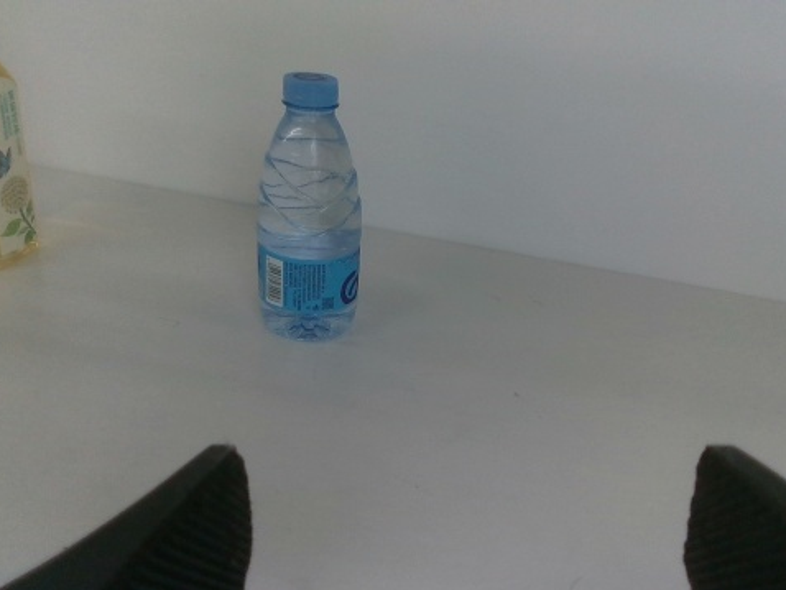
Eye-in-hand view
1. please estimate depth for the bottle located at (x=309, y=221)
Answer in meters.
around 0.44m
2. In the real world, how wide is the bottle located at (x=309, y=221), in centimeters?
around 6cm
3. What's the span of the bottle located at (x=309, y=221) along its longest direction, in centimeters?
around 16cm
